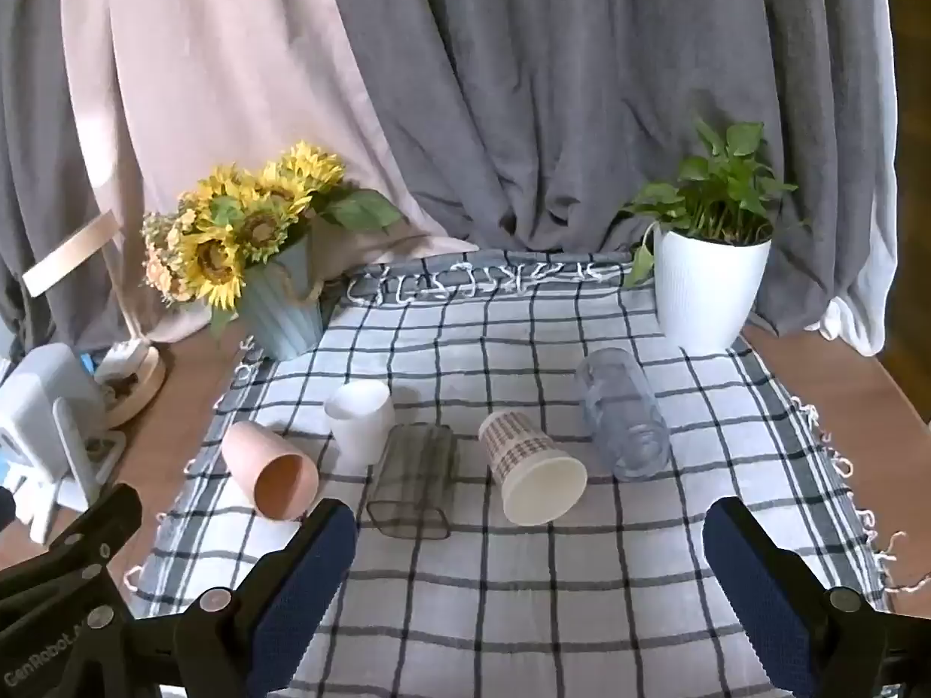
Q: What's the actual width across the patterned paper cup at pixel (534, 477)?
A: 6.1 centimetres wide.
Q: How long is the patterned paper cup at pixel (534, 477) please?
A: It measures roughly 10.0 centimetres.
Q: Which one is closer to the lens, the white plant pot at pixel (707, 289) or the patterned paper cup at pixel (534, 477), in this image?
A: That would be the patterned paper cup.
